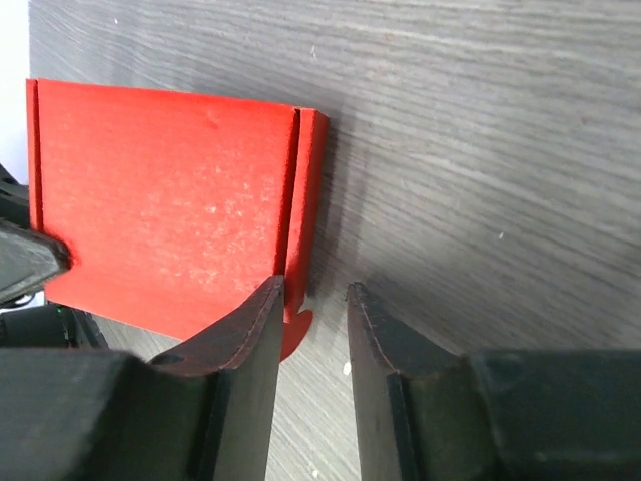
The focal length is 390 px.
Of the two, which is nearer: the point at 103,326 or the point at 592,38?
the point at 592,38

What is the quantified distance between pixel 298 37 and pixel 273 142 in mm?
59

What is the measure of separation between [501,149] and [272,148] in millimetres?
74

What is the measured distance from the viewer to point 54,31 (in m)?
0.405

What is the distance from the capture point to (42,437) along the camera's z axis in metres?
0.030

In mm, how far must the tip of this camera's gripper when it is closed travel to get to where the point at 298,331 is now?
30

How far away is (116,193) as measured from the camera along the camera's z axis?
16.5 centimetres

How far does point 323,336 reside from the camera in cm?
17.3

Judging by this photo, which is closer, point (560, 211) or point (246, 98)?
point (560, 211)

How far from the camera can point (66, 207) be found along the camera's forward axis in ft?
0.576

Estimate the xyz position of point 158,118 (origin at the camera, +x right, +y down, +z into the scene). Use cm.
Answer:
(-6.3, -4.7, 15.1)

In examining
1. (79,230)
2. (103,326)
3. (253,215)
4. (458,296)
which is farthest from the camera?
(103,326)

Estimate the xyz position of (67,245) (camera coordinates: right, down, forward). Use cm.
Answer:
(-11.8, 0.2, 18.0)

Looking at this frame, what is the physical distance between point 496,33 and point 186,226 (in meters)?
0.126

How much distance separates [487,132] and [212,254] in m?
0.107

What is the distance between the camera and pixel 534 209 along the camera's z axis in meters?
0.109

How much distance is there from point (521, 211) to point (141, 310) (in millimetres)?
155

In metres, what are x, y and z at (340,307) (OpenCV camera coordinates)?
(0.007, 0.028, 0.164)

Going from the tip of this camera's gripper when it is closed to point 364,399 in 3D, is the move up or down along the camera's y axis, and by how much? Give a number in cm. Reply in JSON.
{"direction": "down", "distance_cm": 1.9}

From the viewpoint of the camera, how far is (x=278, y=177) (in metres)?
0.141

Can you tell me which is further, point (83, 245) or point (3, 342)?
point (3, 342)

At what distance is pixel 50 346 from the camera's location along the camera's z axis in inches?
16.24

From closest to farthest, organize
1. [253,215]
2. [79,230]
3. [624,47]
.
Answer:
1. [624,47]
2. [253,215]
3. [79,230]

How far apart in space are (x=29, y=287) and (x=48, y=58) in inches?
14.81

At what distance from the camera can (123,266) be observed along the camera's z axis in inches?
6.75

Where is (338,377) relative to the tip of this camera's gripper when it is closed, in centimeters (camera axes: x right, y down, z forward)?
(1.0, 4.1, 1.9)

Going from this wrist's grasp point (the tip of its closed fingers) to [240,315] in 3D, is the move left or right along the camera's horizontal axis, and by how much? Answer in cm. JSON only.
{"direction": "left", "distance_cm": 1.9}
